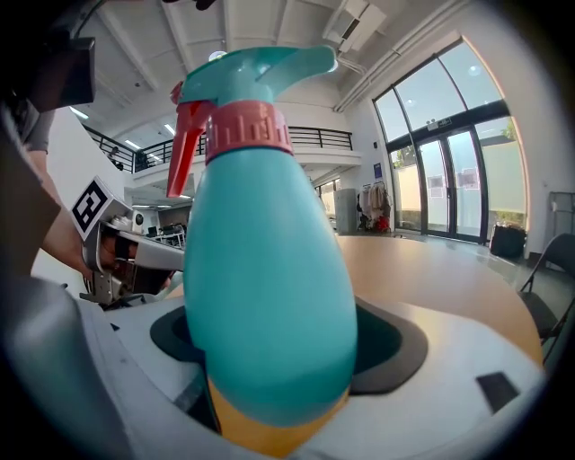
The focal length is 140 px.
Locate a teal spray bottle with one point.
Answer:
(269, 261)

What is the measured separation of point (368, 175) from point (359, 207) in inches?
43.20

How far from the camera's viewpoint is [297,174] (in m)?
0.151

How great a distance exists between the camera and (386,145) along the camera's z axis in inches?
121.39

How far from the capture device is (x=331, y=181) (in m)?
6.249

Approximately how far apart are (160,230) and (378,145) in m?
10.528

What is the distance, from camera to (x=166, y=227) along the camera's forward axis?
5471 millimetres

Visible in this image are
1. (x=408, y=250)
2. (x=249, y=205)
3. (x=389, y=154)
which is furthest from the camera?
(x=389, y=154)

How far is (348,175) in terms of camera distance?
4734mm

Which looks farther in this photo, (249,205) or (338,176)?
(338,176)

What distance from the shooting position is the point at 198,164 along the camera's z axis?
3021 mm

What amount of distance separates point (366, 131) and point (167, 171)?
236.16 inches

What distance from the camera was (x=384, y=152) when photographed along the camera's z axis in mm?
3118

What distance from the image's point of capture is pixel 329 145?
3963mm

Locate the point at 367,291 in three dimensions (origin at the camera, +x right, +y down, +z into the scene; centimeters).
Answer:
(19.8, 14.9, 27.5)

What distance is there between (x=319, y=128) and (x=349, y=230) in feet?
11.935

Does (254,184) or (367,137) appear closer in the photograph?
(254,184)

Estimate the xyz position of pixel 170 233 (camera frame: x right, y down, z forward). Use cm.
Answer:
(-559.4, 22.9, 553.5)
